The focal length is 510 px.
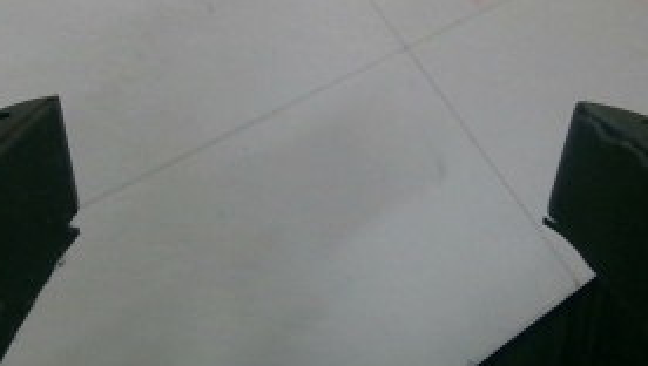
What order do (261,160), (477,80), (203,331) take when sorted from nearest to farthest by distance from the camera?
(203,331)
(261,160)
(477,80)

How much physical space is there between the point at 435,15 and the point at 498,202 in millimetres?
81

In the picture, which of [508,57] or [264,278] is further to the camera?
[508,57]

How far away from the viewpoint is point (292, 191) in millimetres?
173

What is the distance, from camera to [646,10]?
23.5cm

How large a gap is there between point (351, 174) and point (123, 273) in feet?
0.269

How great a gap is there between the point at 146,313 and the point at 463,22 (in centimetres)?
16.5

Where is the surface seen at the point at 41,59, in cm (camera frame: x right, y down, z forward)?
(-10.0, -4.3, 16.9)

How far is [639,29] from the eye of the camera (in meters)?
0.230

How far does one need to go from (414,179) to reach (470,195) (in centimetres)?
2.1

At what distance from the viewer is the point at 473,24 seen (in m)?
0.213

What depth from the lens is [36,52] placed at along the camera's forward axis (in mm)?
169

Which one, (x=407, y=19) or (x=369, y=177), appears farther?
(x=407, y=19)

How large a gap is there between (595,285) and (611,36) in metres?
0.110

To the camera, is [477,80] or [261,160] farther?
[477,80]

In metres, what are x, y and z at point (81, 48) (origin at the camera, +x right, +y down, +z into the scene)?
(-0.087, -0.048, 0.173)

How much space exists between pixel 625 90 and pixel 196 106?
0.174 metres

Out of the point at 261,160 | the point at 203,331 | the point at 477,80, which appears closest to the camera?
the point at 203,331

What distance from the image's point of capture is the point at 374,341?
16.3 centimetres

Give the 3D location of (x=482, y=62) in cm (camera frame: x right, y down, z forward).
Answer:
(6.3, -4.9, 20.7)

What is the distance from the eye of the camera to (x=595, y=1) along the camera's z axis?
9.08 inches

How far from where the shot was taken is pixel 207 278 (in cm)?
15.8

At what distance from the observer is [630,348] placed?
0.179 metres
